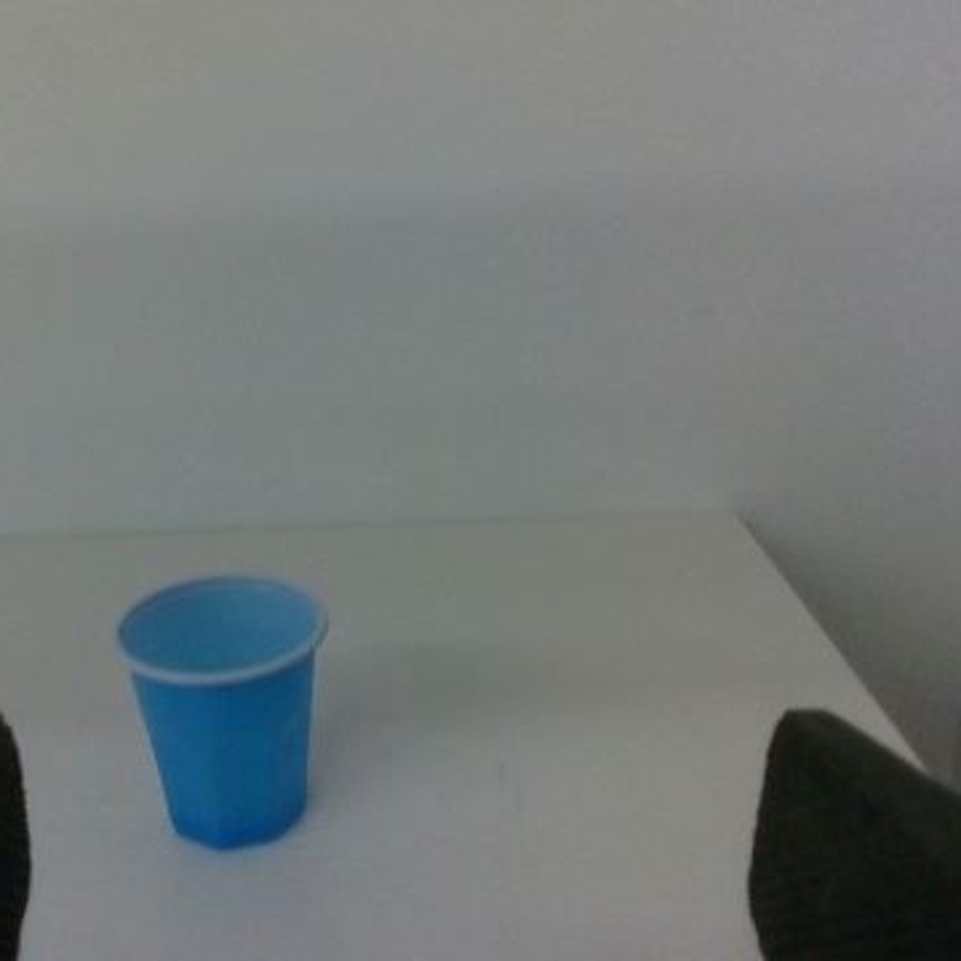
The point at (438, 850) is 0 millimetres above the work surface.
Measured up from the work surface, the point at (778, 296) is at 120 millimetres.
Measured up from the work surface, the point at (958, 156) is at 184 millimetres.
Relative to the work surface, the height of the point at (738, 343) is 96 millimetres.
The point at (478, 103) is 220 millimetres above the work surface.
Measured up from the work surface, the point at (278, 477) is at 34 millimetres.
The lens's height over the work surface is 264 millimetres.
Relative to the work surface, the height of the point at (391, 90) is 228 millimetres.
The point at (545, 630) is 0 millimetres above the work surface.
